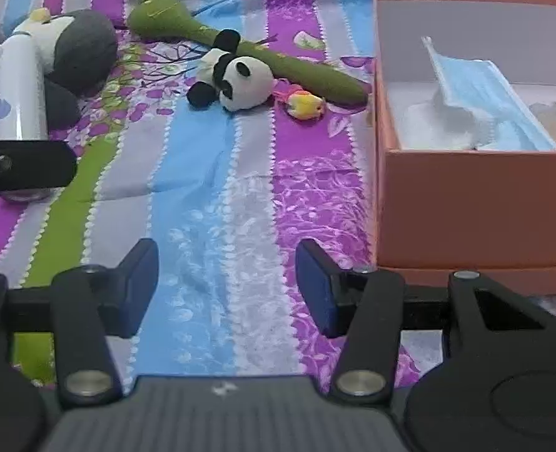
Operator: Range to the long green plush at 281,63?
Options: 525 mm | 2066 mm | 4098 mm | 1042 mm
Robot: 525 mm
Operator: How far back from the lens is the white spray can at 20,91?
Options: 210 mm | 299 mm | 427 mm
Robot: 427 mm
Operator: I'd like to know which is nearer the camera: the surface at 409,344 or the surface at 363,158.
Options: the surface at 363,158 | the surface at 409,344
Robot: the surface at 409,344
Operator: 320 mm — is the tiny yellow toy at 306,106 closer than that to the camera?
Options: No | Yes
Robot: No
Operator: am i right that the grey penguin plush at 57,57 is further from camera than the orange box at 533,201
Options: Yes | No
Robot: Yes
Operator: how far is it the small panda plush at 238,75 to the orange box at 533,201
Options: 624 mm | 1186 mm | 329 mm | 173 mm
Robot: 329 mm
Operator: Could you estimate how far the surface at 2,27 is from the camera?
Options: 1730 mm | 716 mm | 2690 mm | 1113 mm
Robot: 716 mm
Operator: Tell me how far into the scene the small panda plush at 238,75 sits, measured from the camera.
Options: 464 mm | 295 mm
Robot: 464 mm
